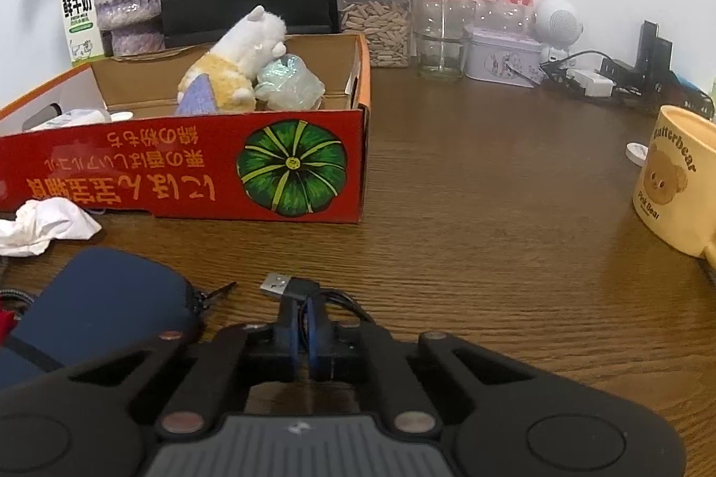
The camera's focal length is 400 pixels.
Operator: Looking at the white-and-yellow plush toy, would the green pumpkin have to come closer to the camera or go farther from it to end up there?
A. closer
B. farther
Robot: B
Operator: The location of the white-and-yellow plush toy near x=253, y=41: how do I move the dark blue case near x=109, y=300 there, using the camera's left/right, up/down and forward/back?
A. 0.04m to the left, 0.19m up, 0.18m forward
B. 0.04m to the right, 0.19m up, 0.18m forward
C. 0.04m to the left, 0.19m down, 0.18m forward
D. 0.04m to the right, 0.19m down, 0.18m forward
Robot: B
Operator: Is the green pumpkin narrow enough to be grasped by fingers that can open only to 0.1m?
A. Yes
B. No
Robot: A
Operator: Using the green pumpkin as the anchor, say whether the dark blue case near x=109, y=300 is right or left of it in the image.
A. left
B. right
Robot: A
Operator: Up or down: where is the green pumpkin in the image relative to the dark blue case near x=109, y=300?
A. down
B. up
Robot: B
